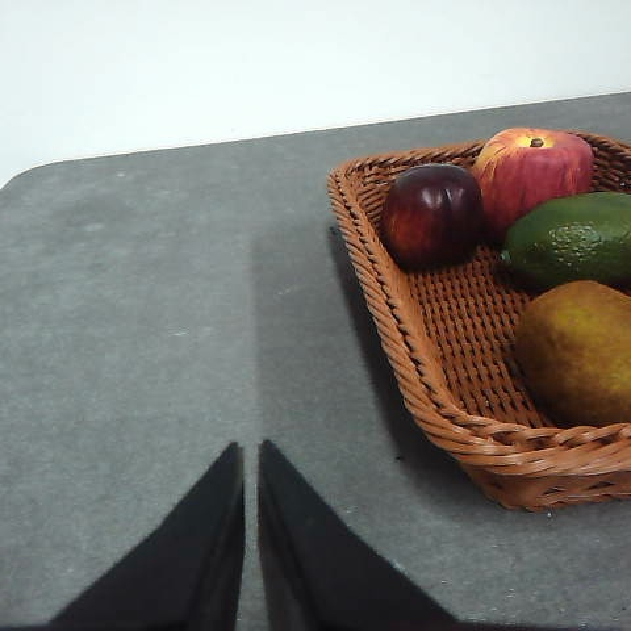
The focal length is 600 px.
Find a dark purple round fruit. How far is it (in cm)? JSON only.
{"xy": [433, 214], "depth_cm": 35.5}
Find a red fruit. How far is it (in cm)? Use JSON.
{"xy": [531, 172], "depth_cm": 35.3}
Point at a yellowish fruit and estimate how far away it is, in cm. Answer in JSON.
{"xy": [590, 352], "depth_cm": 24.3}
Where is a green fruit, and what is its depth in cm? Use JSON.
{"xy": [584, 237], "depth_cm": 31.4}
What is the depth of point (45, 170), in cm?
71.1
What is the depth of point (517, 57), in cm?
67.8
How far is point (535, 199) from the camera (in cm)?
35.4
